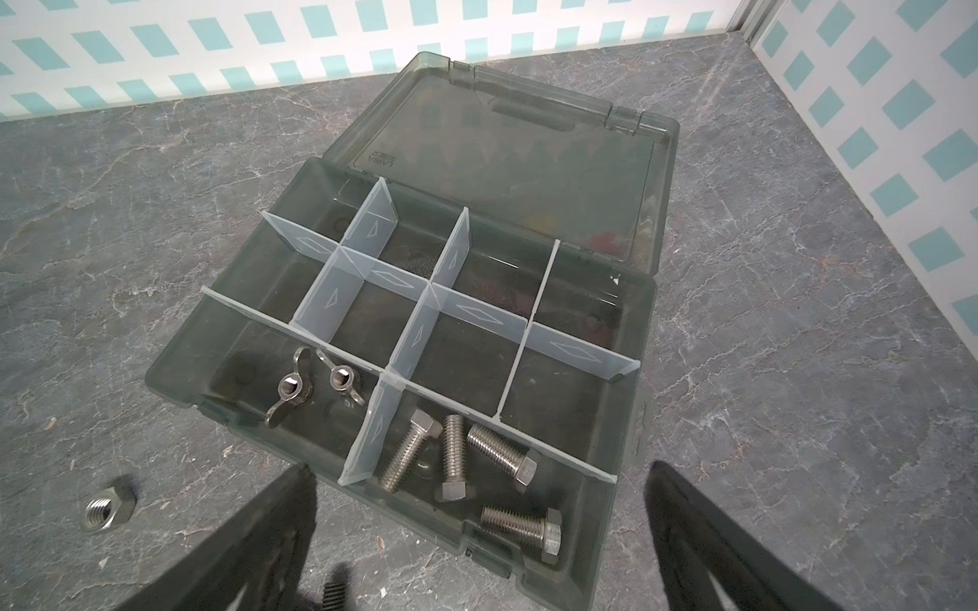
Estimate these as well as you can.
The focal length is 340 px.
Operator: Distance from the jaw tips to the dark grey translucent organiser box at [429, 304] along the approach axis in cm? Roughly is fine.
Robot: 16 centimetres.
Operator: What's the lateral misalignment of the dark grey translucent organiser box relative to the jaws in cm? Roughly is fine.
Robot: Left 3 centimetres.
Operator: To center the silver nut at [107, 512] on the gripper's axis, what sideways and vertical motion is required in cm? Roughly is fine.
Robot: Left 25 centimetres, down 14 centimetres.
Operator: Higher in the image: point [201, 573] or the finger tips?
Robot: The finger tips.
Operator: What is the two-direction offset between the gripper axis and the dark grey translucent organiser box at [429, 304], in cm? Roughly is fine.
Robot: Left 3 centimetres, down 3 centimetres.
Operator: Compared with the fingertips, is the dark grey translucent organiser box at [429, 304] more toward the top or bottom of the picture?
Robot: Top.
